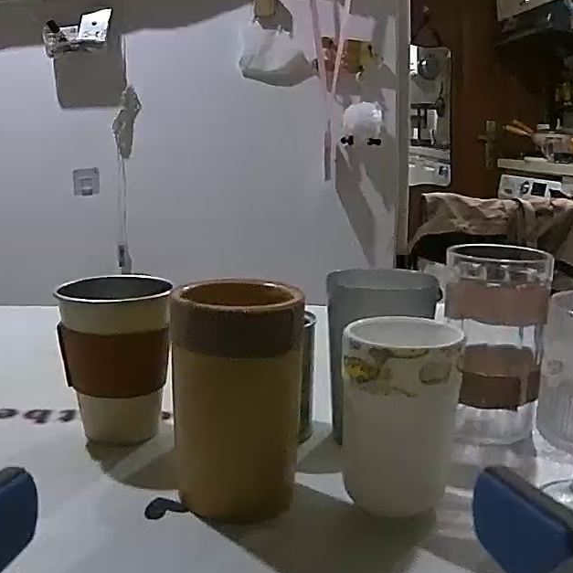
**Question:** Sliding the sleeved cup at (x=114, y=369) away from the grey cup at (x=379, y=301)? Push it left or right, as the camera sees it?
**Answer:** left

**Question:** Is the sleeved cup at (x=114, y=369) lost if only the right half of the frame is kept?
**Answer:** yes

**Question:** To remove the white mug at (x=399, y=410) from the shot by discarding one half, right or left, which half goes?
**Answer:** right

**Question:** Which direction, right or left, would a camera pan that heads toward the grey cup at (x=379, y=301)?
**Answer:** right

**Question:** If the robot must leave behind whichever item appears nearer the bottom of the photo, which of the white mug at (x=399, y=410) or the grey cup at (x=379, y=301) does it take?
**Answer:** the grey cup

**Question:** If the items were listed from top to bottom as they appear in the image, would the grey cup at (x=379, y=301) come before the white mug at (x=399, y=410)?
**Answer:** yes

